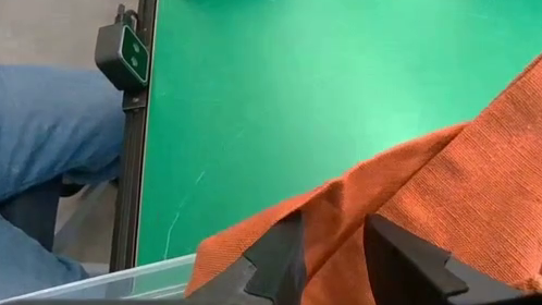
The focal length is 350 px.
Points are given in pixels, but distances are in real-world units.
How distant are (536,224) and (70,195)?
52.37 inches

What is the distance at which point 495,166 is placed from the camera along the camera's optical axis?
0.309 feet

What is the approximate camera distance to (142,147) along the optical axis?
0.343m

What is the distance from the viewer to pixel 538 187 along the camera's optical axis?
0.090 m

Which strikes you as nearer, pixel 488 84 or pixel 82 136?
pixel 488 84

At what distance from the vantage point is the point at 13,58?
186.3cm

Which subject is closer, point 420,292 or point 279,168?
point 420,292

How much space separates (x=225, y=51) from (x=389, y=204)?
1.042 ft

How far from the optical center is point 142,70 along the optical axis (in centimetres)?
36.6

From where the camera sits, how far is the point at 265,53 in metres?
0.375

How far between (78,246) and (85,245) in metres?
0.022

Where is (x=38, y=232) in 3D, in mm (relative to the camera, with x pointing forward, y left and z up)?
(795, 496, -173)

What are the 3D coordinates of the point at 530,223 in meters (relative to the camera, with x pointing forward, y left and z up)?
(0.089, -0.071, -0.019)

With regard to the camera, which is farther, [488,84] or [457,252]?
[488,84]

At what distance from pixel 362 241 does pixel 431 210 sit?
2.3 centimetres

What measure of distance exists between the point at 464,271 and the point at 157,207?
11.15 inches

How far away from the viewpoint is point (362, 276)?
0.106 meters

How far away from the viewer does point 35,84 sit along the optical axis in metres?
0.809

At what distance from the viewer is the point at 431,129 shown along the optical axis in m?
0.306

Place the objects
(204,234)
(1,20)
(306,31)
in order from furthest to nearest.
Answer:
(1,20) > (306,31) > (204,234)

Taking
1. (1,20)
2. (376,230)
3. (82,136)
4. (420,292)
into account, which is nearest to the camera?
(420,292)

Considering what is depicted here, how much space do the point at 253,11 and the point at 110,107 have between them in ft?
1.857

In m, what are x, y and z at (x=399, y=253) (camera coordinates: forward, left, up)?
(0.073, -0.028, -0.022)
